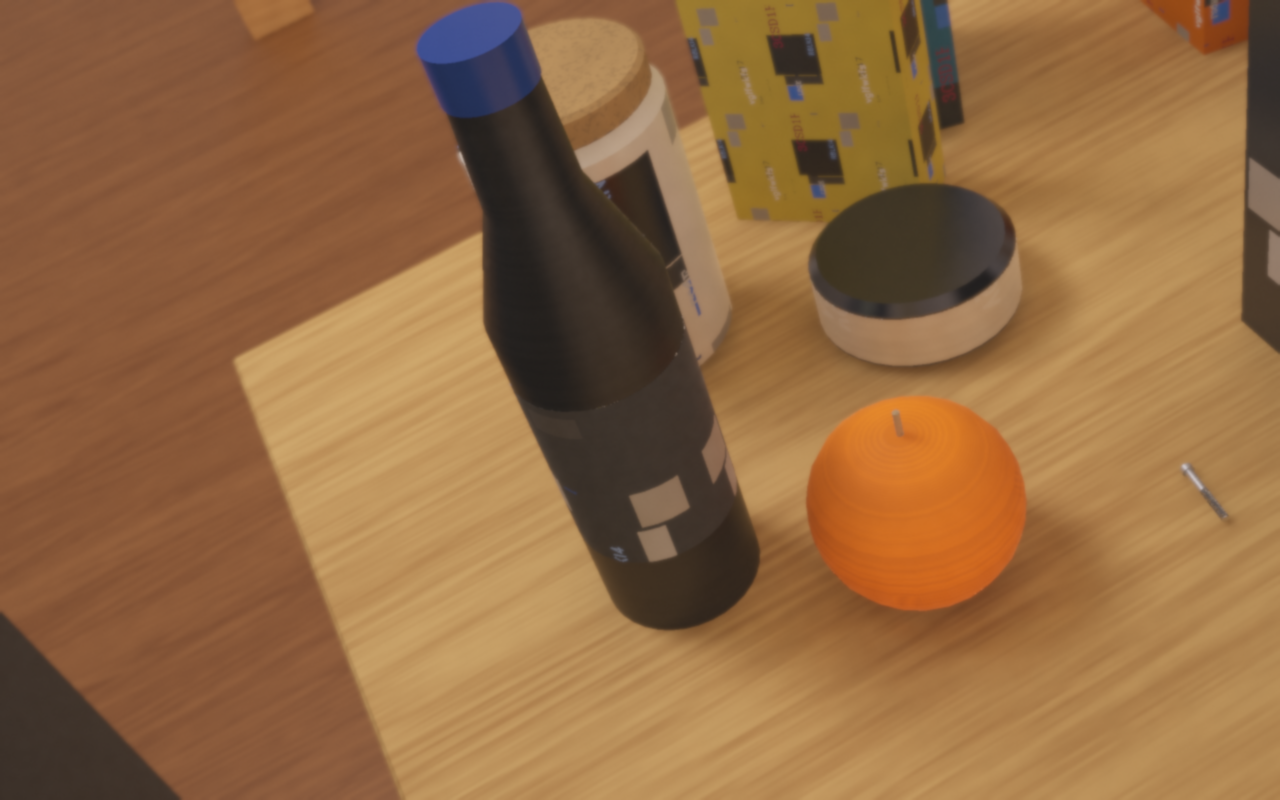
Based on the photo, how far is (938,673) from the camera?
462 millimetres

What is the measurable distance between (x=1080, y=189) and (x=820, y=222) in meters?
0.12

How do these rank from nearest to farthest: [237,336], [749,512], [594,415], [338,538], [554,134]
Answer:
[554,134] → [594,415] → [749,512] → [338,538] → [237,336]

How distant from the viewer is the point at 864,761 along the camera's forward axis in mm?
447

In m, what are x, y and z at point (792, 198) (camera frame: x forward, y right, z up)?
(0.647, 0.071, 0.094)

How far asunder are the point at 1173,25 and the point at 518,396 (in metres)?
0.42

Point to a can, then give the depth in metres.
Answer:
(916, 274), 0.553 metres

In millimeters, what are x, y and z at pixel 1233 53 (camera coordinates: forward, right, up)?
(657, 281, 164)

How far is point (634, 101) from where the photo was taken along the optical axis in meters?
0.52

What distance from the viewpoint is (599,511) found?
464 mm

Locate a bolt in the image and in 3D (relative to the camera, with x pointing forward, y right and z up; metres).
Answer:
(1204,491), at (0.481, 0.195, -0.032)

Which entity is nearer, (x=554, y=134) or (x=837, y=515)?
(x=554, y=134)

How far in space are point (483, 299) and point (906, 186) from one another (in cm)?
24.1

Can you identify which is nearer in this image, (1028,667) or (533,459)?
(1028,667)

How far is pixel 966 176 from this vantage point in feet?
2.12

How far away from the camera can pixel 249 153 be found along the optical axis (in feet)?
7.25

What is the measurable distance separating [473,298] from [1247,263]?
351mm

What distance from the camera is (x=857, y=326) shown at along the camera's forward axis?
558mm

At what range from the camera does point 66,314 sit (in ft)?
6.61
